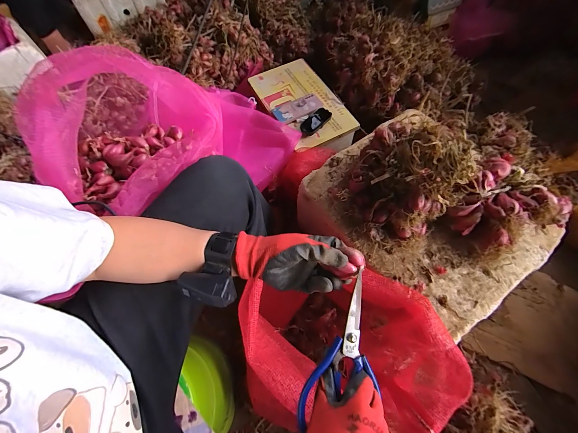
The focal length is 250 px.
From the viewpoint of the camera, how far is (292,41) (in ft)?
3.46

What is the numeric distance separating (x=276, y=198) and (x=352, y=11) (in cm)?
98.9

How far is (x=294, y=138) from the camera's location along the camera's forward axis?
0.80 meters

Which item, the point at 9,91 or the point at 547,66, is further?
the point at 547,66

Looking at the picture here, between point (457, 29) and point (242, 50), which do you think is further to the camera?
point (457, 29)

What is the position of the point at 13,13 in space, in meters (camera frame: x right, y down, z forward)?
(-1.178, -0.869, 1.087)

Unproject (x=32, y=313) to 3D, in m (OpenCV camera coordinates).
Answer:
(-0.226, 0.086, 0.224)

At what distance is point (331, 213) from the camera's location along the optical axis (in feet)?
1.86

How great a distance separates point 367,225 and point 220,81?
0.85 metres

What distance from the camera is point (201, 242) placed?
326 millimetres

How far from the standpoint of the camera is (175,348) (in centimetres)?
38.5

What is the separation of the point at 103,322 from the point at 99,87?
2.974 feet

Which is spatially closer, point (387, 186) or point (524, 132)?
point (387, 186)

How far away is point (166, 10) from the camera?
1225 millimetres

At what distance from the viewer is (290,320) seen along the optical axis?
638 mm

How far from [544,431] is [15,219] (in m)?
1.08

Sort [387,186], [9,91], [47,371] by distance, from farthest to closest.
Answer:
[9,91] → [387,186] → [47,371]

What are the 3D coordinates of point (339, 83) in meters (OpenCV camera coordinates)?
(0.189, -0.500, 0.953)

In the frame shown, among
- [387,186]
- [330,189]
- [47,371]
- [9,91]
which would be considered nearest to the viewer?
[47,371]

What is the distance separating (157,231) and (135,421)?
21.0cm

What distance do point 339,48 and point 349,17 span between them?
1.054 ft

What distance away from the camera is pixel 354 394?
0.27 m

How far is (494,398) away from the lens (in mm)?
564
